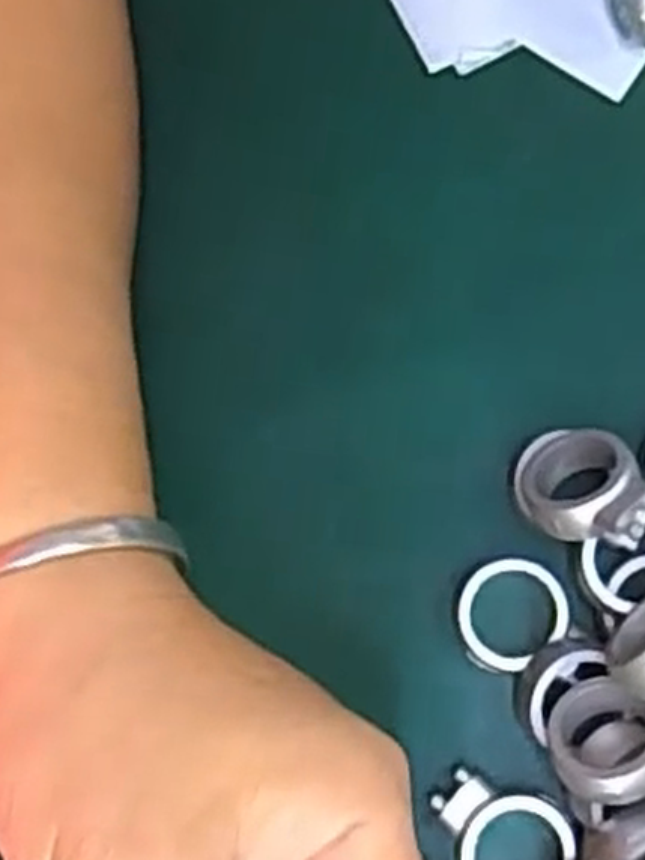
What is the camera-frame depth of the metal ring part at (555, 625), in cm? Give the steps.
Edge pixels: (512, 557), (512, 674)
Real size across the line of sight ≈ 2.7 cm
Size in the image = 674 - 557 = 117 px
Focal length ≈ 1190 px
Distance = focal length * real size / size in the image = 1190 * 2.7 / 117 = 27.5 cm
